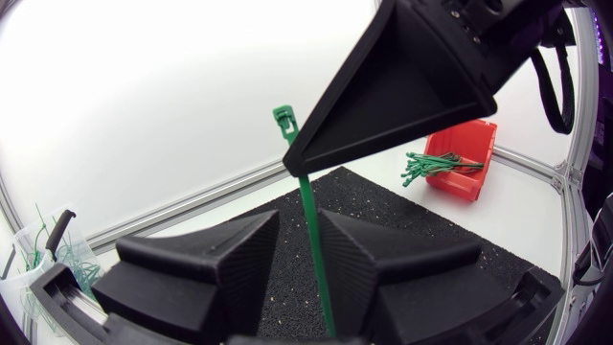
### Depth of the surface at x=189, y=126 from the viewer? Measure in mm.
441 mm

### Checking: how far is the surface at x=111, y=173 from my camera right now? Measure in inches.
14.1 in

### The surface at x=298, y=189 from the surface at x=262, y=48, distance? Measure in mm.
346 mm

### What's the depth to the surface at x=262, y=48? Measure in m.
0.477 m

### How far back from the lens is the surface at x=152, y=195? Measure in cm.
42.9 cm

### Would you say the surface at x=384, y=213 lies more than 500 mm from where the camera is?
no

